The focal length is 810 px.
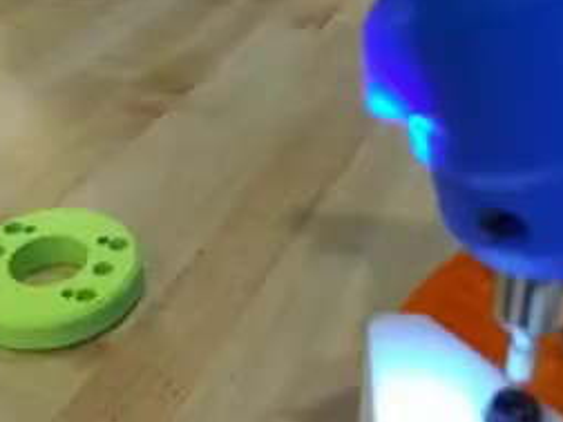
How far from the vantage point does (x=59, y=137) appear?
1.767 ft

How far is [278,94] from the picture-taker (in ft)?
1.93

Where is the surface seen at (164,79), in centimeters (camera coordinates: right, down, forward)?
(-8.5, -9.7, 60.5)

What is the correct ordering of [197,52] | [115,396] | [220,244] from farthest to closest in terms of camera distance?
[197,52] → [220,244] → [115,396]

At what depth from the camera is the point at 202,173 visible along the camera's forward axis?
50.8 cm

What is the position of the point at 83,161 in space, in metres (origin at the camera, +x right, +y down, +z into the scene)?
(-0.123, -0.031, 0.517)

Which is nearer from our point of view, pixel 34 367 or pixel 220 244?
pixel 34 367

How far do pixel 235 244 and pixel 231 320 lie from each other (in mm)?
60

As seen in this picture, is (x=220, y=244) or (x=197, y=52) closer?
(x=220, y=244)

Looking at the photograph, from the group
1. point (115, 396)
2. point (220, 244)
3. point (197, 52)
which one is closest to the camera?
point (115, 396)

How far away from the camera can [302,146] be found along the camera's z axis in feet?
1.75

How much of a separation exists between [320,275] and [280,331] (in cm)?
4.7

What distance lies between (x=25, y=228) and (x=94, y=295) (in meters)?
0.07

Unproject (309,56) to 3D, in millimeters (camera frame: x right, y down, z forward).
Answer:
(22, -120, 638)

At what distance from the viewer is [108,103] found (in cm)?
57.4

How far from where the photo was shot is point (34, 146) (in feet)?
1.74

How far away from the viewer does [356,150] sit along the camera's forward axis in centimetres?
52.8

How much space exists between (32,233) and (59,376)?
0.09m

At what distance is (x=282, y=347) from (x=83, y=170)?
19.2cm

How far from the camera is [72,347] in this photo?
1.278 feet

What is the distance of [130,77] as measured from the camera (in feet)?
2.00
